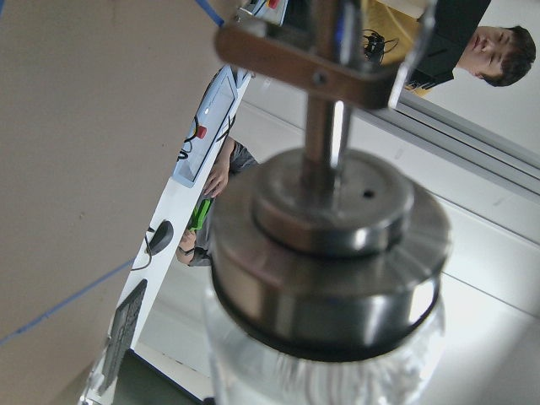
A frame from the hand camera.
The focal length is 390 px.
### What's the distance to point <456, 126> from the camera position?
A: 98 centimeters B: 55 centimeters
B

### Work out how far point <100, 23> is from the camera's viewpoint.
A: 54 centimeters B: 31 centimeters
B

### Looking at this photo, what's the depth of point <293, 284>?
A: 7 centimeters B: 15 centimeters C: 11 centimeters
B

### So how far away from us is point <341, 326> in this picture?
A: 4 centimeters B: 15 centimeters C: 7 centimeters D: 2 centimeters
B

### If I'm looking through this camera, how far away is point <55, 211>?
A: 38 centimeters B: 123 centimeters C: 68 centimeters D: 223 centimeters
A

